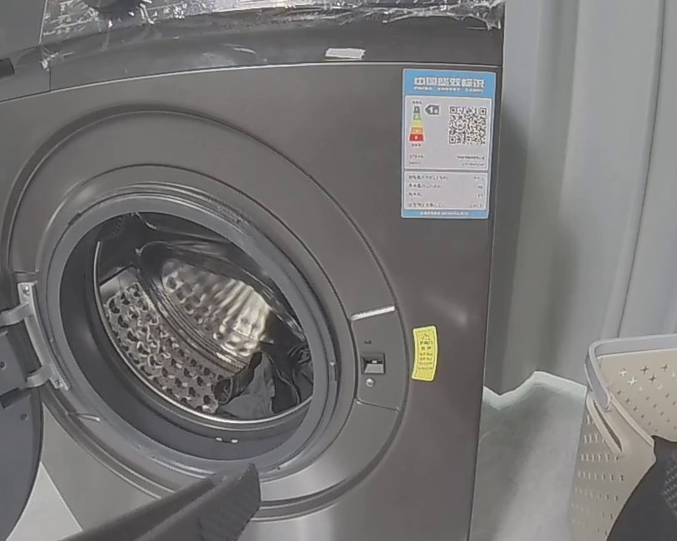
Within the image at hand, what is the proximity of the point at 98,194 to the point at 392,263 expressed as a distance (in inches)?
10.80

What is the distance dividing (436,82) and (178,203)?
23.1cm

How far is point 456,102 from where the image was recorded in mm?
288

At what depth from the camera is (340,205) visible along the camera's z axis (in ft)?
1.101

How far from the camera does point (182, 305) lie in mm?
757

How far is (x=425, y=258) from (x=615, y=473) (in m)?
0.411

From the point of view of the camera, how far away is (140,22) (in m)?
0.303

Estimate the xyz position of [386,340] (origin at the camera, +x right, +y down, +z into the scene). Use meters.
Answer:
(0.041, 0.062, 0.377)

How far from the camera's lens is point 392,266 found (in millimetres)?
346

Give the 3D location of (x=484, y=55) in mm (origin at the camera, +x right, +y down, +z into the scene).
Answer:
(97, -154, 272)

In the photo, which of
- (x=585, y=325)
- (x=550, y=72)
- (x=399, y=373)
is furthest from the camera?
(x=585, y=325)

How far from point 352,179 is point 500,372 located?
814mm

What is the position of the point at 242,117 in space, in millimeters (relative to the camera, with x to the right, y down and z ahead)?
(-76, -115, 325)

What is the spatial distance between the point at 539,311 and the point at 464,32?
2.675 feet

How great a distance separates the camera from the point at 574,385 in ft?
3.240

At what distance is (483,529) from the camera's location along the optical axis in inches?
26.41

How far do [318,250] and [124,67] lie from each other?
0.219 meters

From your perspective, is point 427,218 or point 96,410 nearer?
point 427,218

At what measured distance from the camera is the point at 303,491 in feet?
1.538

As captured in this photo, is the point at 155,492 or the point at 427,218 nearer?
the point at 427,218

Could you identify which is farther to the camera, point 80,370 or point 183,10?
point 80,370

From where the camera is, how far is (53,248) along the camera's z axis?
1.361 feet

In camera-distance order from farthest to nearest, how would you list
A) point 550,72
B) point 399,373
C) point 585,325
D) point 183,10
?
1. point 585,325
2. point 550,72
3. point 399,373
4. point 183,10
